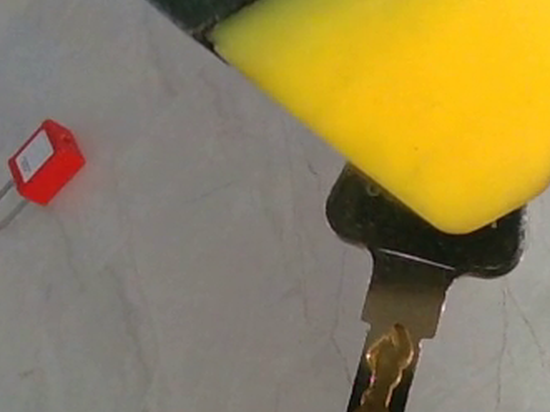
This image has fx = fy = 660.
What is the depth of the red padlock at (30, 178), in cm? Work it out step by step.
True size: about 4.0 cm
Endpoints: (10, 160), (51, 198)
Apparent size = sqrt((51 - 10)^2 + (198 - 160)^2) = 56 px
Depth = focal length * true size / apparent size = 660 * 4.0 / 56 = 47.1 cm
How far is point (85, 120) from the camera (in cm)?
46.2
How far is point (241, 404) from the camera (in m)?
0.328
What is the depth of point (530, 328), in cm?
27.1
